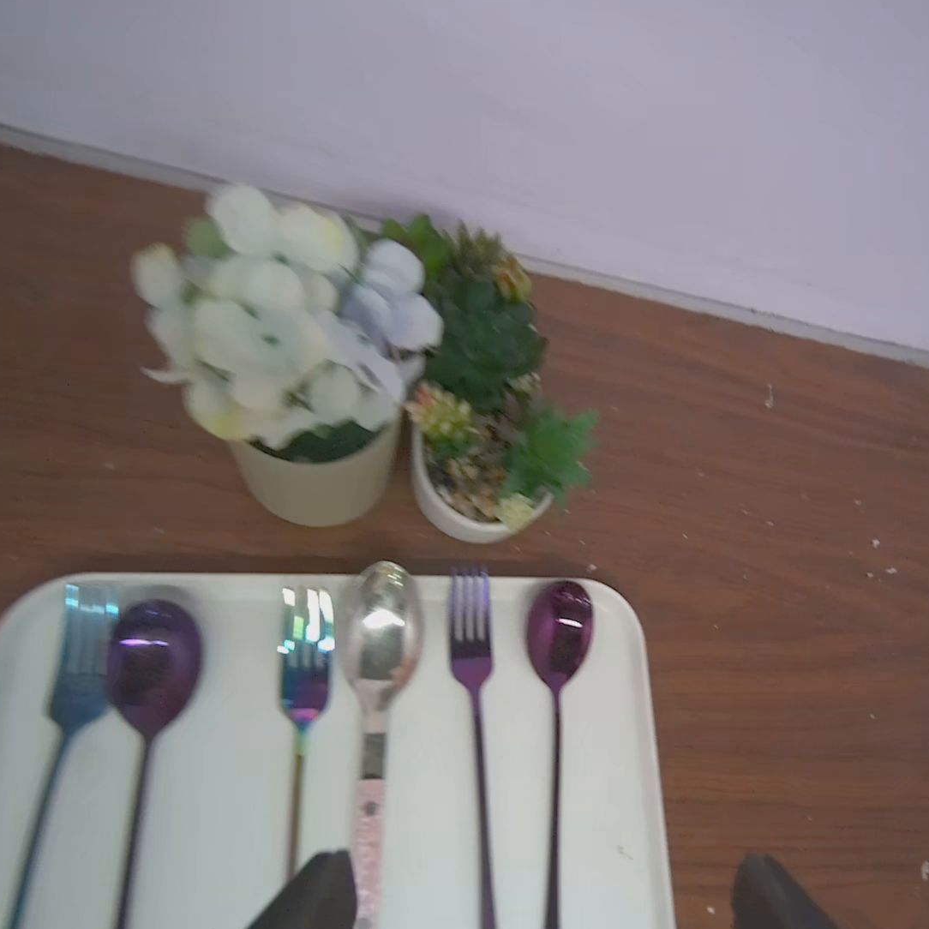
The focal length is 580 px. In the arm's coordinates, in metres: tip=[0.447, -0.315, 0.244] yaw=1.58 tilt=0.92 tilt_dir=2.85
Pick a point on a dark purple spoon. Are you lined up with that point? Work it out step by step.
Dark purple spoon: pixel (154, 659)
Where the gripper would land if lowered straight down: (380, 808)
Gap right in the image ≈ -0.103 m
Gap up in the image ≈ 0.058 m
Image right, in the arm's axes = (cos(yaw), sin(yaw)) = (cos(1.58), sin(1.58)) = (-0.009, 1.000)
Image up, in the arm's axes = (-sin(yaw), cos(yaw)) = (-1.000, -0.009)
Move = gap right × image right + gap up × image up = -0.103 × (-0.009, 1.000) + 0.058 × (-1.000, -0.009) = (-0.057, -0.104) m
Target = tip + move = (0.447, -0.315) + (-0.057, -0.104) = (0.390, -0.419) m
Distance to move = √((-0.057)² + (-0.104)²) = 0.119 m
Lined up (within 0.02 m)? 0.119 ≥ 0.02, so no
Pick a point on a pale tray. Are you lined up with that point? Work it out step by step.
Pale tray: pixel (613, 783)
Where the gripper would land if lowered straight down: (380, 808)
Gap right in the image ≈ 0.125 m
Gap up in the image ≈ 0.010 m
Image right, in the arm's axes = (cos(yaw), sin(yaw)) = (cos(1.58), sin(1.58)) = (-0.009, 1.000)
Image up, in the arm's axes = (-sin(yaw), cos(yaw)) = (-1.000, -0.009)
Move = gap right × image right + gap up × image up = 0.125 × (-0.009, 1.000) + 0.010 × (-1.000, -0.009) = (-0.011, 0.125) m
Target = tip + move = (0.447, -0.315) + (-0.011, 0.125) = (0.436, -0.190) m
Distance to move = √((-0.011)² + 0.125²) = 0.125 m
Lined up (within 0.02 m)? 0.125 ≥ 0.02, so no
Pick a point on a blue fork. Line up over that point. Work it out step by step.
Blue fork: pixel (80, 659)
Where the gripper would land if lowered straight down: (380, 808)
Gap right in the image ≈ -0.135 m
Gap up in the image ≈ 0.058 m
Image right, in the arm's axes = (cos(yaw), sin(yaw)) = (cos(1.58), sin(1.58)) = (-0.009, 1.000)
Image up, in the arm's axes = (-sin(yaw), cos(yaw)) = (-1.000, -0.009)
Move = gap right × image right + gap up × image up = -0.135 × (-0.009, 1.000) + 0.058 × (-1.000, -0.009) = (-0.057, -0.136) m
Target = tip + move = (0.447, -0.315) + (-0.057, -0.136) = (0.390, -0.451) m
Distance to move = √((-0.057)² + (-0.136)²) = 0.147 m
Lined up before moving (within 0.02 m)? 0.147 ≥ 0.02, so no
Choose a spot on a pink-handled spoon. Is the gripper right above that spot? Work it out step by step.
Pink-handled spoon: pixel (381, 639)
Where the gripper would land if lowered straight down: (380, 808)
Gap right in the image ≈ -0.008 m
Gap up in the image ≈ 0.071 m
Image right, in the arm's axes = (cos(yaw), sin(yaw)) = (cos(1.58), sin(1.58)) = (-0.009, 1.000)
Image up, in the arm's axes = (-sin(yaw), cos(yaw)) = (-1.000, -0.009)
Move = gap right × image right + gap up × image up = -0.008 × (-0.009, 1.000) + 0.071 × (-1.000, -0.009) = (-0.071, -0.009) m
Target = tip + move = (0.447, -0.315) + (-0.071, -0.009) = (0.376, -0.324) m
Distance to move = √((-0.071)² + (-0.009)²) = 0.072 m
Lined up (within 0.02 m)? 0.072 ≥ 0.02, so no
